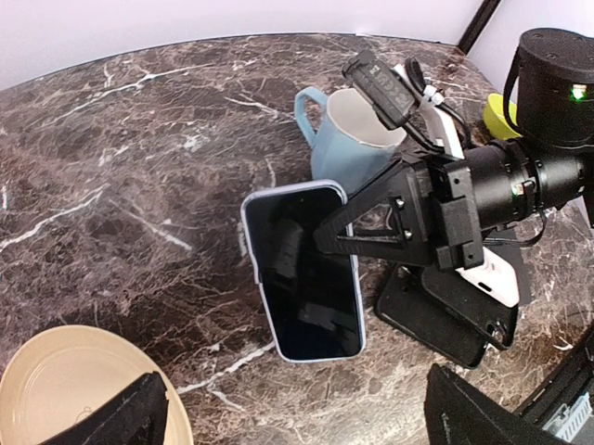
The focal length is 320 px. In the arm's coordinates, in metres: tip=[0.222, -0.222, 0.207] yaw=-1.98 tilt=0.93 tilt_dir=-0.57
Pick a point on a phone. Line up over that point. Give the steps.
Phone: at (310, 291)
Spot straight below the gripper: (250, 385)
Error right in the picture ≈ 0.036 m
Error up in the picture ≈ 0.069 m
Picture right, in the arm's axes = (cos(yaw), sin(yaw)) = (cos(-1.98), sin(-1.98)) = (-0.398, -0.917)
Picture up, in the arm's axes = (-sin(yaw), cos(yaw)) = (0.917, -0.398)
Move = error right × picture right + error up × picture up = 0.036 × (-0.398, -0.917) + 0.069 × (0.917, -0.398) = (0.049, -0.060) m
New position = tip + move = (0.222, -0.222) + (0.049, -0.060) = (0.271, -0.282) m
Length of the move = √(0.049² + (-0.060)²) = 0.077 m
Lined up to begin with (within 0.02 m)? 0.077 ≥ 0.02, so no
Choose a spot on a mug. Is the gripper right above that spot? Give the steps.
Mug: at (351, 144)
Spot straight below the gripper: (250, 385)
Error right in the picture ≈ 0.073 m
Error up in the picture ≈ 0.195 m
Picture right, in the arm's axes = (cos(yaw), sin(yaw)) = (cos(-1.98), sin(-1.98)) = (-0.398, -0.917)
Picture up, in the arm's axes = (-sin(yaw), cos(yaw)) = (0.917, -0.398)
Move = error right × picture right + error up × picture up = 0.073 × (-0.398, -0.917) + 0.195 × (0.917, -0.398) = (0.150, -0.145) m
New position = tip + move = (0.222, -0.222) + (0.150, -0.145) = (0.372, -0.367) m
Length of the move = √(0.150² + (-0.145)²) = 0.209 m
Lined up (within 0.02 m)? 0.209 ≥ 0.02, so no
